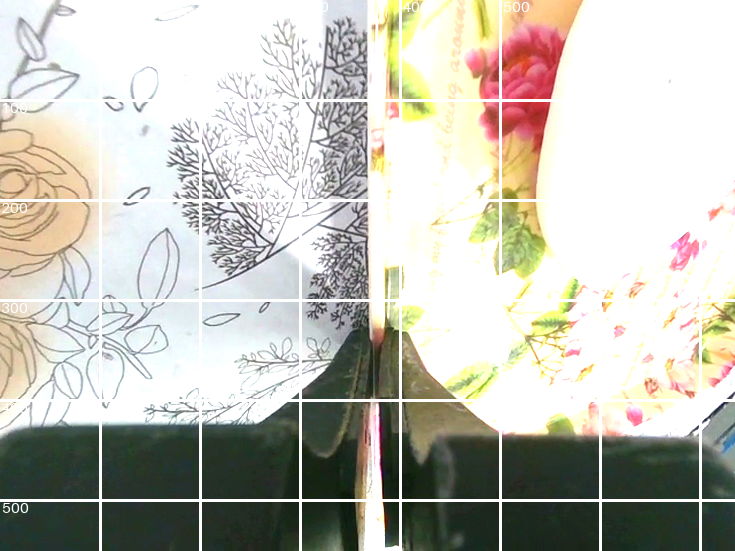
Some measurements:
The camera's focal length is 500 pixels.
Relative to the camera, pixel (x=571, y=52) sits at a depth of eleven centimetres.
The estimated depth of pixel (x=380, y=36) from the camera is eleven centimetres.
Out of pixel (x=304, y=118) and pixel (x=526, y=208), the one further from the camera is pixel (x=526, y=208).
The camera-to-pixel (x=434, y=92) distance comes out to twelve centimetres.
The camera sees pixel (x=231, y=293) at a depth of thirteen centimetres.
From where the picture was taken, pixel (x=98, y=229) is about eleven centimetres away.
